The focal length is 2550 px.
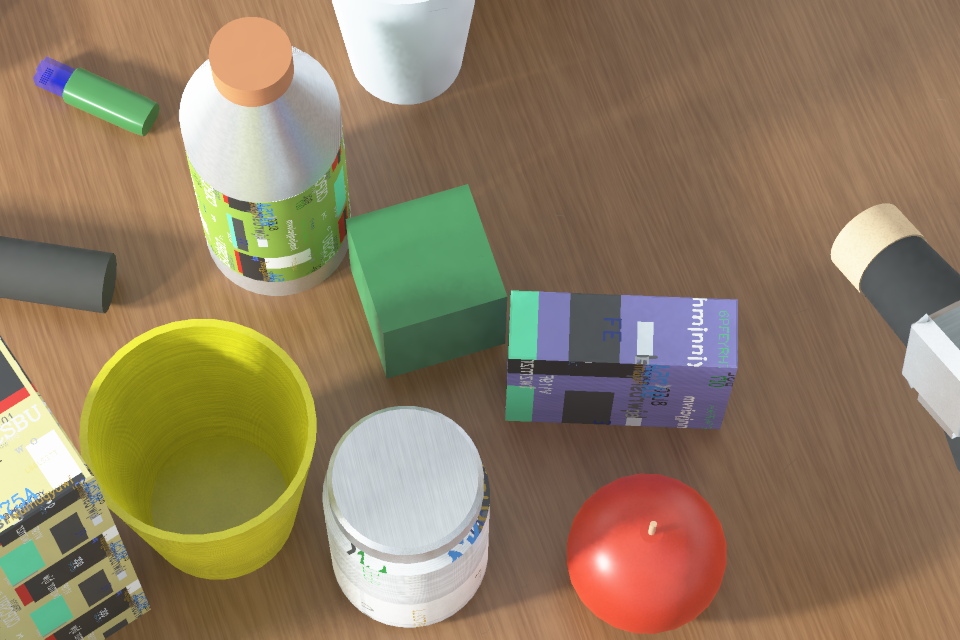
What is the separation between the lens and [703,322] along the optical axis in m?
0.97

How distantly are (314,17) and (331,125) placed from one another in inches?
6.13

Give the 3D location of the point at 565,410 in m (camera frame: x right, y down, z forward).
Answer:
(0.034, 0.036, 1.016)

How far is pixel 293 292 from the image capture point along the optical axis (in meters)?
1.05

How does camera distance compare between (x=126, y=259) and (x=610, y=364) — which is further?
(x=126, y=259)

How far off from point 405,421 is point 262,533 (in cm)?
6.9

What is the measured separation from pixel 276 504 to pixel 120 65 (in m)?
0.26

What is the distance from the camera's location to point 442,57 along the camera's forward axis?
1045mm

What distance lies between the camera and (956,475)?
1.02 m

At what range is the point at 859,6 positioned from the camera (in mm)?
1102

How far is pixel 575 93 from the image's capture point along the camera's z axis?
1.09 meters

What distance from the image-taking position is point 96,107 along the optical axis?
107.0cm

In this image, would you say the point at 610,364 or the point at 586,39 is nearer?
the point at 610,364

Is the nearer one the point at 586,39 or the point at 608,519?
the point at 608,519

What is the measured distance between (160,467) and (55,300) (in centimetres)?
8.2

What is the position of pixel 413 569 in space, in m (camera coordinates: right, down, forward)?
(-0.024, 0.091, 0.924)

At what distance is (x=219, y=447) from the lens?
1021mm
